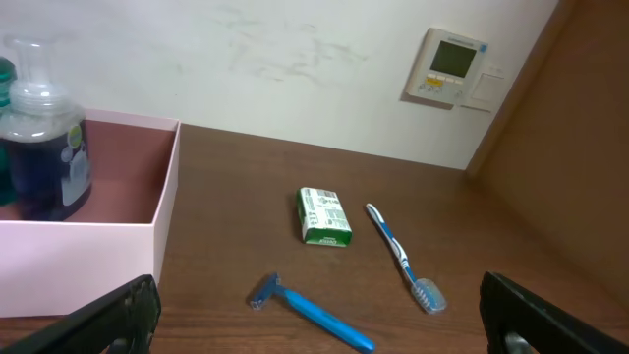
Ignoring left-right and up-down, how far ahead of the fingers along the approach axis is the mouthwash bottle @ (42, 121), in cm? 19.1
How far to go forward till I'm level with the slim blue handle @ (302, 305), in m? 0.141
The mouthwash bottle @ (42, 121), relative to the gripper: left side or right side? left
